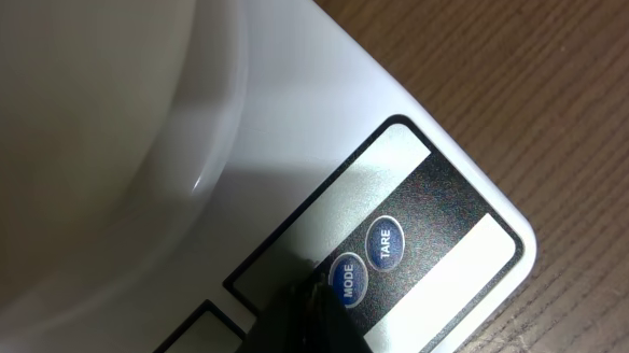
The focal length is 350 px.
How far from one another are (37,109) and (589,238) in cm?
17.5

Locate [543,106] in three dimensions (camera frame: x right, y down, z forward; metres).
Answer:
(0.076, -0.023, 0.118)

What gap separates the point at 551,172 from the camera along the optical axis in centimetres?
11.6

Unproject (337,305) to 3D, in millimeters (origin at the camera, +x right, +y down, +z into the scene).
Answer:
(5, 30, 80)

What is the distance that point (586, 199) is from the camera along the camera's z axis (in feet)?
0.378

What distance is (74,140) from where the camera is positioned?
0.317ft

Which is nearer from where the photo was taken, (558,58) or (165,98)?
(165,98)

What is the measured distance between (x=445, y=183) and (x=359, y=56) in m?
0.042

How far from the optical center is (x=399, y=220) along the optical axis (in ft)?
0.316

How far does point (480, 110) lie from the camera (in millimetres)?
118

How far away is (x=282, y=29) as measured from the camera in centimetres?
9.7

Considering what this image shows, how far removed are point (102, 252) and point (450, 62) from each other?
12.1cm

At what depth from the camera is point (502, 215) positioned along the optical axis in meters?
0.098

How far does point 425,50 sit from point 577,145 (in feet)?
0.194

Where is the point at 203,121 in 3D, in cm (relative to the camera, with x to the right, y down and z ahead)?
(-3.0, -1.5, 9.3)

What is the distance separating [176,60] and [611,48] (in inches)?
5.47

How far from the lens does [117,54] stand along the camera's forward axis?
97mm

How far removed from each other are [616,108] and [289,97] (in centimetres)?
10.9

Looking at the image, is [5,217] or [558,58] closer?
[5,217]

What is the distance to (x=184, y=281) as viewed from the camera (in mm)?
93
